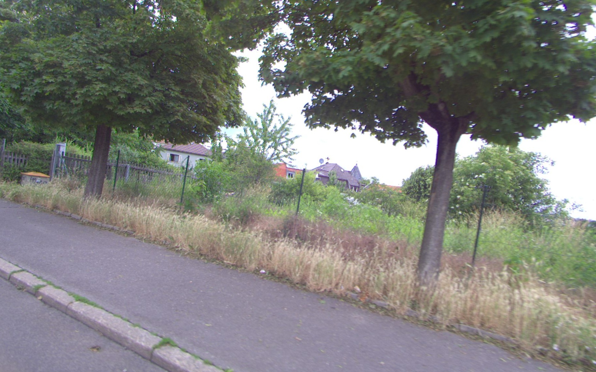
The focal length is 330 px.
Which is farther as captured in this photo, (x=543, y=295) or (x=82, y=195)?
(x=82, y=195)

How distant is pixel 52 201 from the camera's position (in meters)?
8.55

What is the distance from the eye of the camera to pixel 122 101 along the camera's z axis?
650cm

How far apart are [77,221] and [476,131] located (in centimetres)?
820

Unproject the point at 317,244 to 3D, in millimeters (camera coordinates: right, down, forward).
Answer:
(331, 967, 5668)

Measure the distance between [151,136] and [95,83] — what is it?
2.01 m

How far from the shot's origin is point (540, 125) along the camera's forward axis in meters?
3.25

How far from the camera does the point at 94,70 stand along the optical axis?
6328 millimetres

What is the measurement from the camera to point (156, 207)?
26.7 ft

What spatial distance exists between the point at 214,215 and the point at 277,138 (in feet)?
43.0

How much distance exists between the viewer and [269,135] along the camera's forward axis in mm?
21286

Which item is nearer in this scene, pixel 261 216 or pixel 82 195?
pixel 261 216

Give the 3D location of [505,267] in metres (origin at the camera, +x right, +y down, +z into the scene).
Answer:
(2.87, 1.10, 4.51)

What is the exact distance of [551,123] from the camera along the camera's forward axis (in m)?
3.43

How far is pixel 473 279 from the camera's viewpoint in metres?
4.40

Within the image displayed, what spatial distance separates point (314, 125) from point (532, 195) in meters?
11.8

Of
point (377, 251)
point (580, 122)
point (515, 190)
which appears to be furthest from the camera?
point (515, 190)

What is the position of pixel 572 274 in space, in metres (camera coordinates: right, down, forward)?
(4.30, 1.33, 5.07)

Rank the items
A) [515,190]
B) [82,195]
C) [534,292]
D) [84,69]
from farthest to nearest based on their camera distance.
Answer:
[515,190] > [82,195] > [84,69] > [534,292]

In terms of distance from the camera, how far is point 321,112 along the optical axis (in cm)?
457

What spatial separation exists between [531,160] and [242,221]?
1316 centimetres

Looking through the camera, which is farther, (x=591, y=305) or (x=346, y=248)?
(x=346, y=248)

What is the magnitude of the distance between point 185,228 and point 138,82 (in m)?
2.72
